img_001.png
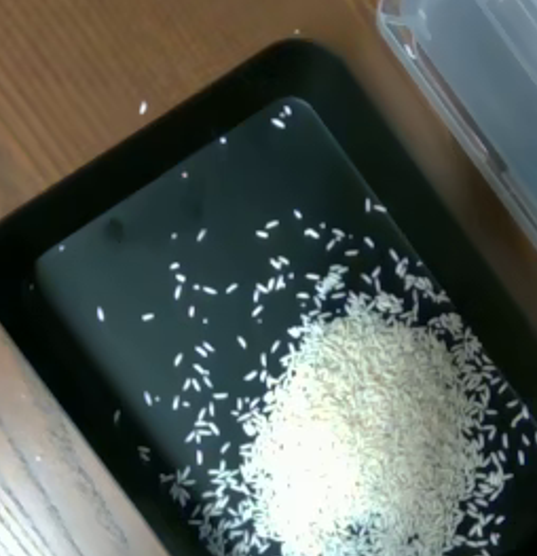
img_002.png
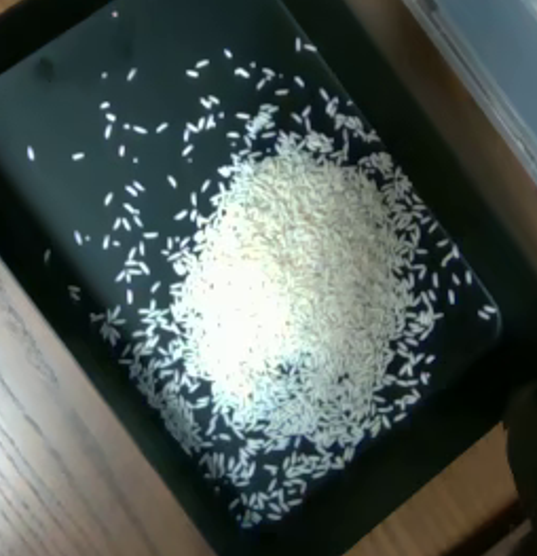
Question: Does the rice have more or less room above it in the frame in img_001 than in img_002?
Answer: More

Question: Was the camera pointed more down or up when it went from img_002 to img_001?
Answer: Up

